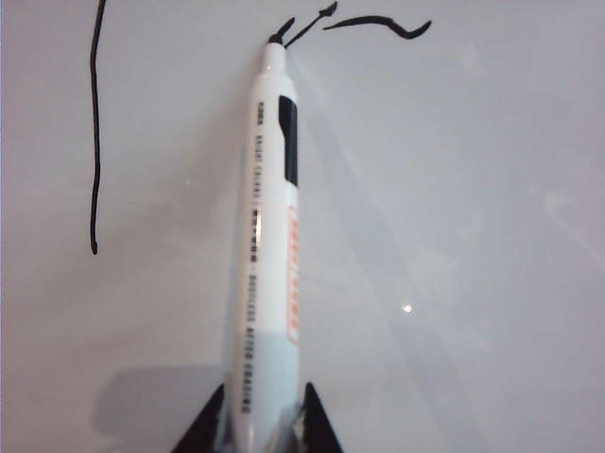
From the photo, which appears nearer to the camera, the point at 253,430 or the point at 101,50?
the point at 253,430

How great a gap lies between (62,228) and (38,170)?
0.028m

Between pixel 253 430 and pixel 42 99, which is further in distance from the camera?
pixel 42 99

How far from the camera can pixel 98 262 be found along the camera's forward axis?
0.196m

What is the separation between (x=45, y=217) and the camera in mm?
198

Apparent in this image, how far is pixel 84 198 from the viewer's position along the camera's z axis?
18.9cm

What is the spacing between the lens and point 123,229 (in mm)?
188

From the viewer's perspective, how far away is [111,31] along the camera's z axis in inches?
6.37

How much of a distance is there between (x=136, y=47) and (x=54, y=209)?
0.085 metres

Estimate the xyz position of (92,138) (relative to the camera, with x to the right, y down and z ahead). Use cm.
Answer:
(-8.9, -3.6, 17.8)

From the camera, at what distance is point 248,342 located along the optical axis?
0.312 ft

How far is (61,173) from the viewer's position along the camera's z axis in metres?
0.188

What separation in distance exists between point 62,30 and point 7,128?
0.176 feet

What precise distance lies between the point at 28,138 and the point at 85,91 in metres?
0.038

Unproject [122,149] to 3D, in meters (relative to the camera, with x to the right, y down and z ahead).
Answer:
(-0.076, -0.031, 0.177)

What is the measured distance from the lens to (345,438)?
0.194m

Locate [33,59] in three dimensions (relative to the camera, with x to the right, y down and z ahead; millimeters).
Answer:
(-111, -67, 174)

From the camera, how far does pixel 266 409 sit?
8.7 centimetres

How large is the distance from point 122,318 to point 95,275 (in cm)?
2.4

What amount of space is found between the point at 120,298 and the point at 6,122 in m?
0.091

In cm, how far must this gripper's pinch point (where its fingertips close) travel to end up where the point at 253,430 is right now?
1.1

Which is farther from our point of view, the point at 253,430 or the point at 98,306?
the point at 98,306

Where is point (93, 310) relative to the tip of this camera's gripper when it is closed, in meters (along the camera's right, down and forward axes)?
(-0.092, 0.003, 0.108)
